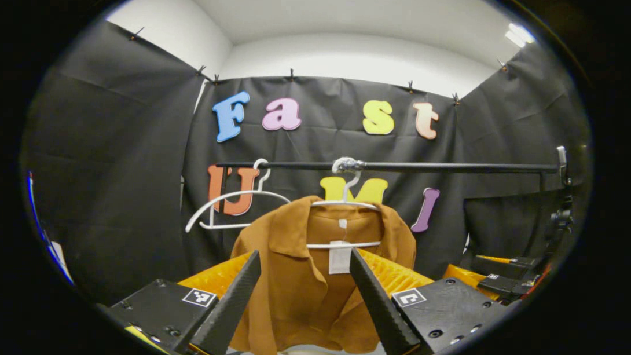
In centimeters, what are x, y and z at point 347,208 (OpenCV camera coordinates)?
(6.2, 6.8, 34.7)

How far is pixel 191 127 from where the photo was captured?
0.895 meters

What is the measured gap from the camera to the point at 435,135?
0.826 m

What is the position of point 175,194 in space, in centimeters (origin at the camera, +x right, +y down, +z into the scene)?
(-76.3, 11.4, 80.2)

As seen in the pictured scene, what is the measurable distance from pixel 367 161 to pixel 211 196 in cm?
83.8

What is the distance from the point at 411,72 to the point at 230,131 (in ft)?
5.352

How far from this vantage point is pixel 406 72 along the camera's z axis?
1301mm

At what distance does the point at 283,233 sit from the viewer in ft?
0.919

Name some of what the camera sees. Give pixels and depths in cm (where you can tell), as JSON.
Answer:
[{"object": "white hanger", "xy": [345, 202]}, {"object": "dark rail", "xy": [430, 166], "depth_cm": 26.3}, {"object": "empty hanger", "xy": [233, 194]}, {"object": "brown shirt", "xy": [297, 283], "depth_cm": 27.1}]

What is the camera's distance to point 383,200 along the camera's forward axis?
33.39 inches

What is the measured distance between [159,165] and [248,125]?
55.9cm

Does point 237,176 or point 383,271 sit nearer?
point 383,271

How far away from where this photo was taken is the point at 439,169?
0.850 ft

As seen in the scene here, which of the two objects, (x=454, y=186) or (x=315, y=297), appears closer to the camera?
(x=315, y=297)

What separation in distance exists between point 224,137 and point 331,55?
1.424m

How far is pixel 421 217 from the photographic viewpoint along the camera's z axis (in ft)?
2.680

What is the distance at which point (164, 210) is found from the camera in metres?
0.720

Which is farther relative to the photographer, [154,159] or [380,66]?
[380,66]
